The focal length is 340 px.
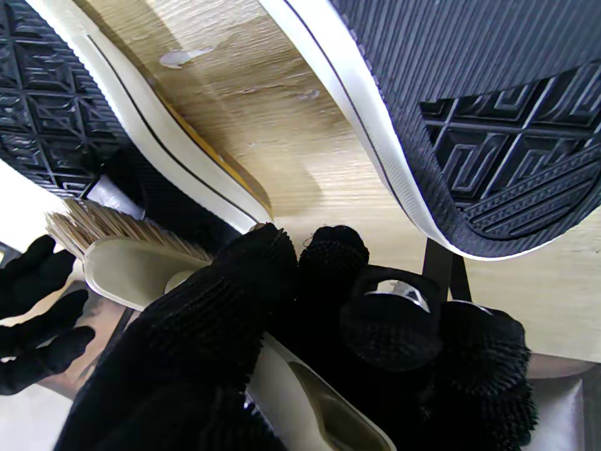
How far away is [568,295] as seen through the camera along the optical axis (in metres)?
0.248

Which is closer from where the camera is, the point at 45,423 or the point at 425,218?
the point at 425,218

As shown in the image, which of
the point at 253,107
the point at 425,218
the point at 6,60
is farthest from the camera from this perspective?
the point at 253,107

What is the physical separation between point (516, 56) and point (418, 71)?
20mm

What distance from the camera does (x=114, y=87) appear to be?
0.150 metres

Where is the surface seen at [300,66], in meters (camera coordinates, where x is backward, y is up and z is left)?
(-0.159, 0.072, 0.000)

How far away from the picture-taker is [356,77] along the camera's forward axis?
0.081 meters

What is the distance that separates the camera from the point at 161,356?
0.196ft

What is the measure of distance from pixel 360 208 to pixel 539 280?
0.131 m

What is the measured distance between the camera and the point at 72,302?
0.236 m

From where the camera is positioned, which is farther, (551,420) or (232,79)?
(551,420)

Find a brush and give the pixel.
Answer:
(129, 266)

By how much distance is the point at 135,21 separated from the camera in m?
0.162

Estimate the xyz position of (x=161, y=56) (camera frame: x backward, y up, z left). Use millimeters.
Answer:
(-176, 88, 73)

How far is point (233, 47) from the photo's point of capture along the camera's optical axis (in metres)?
0.160

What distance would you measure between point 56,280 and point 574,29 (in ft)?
0.983

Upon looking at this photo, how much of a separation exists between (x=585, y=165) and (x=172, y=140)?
164 millimetres

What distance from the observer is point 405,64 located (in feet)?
0.254
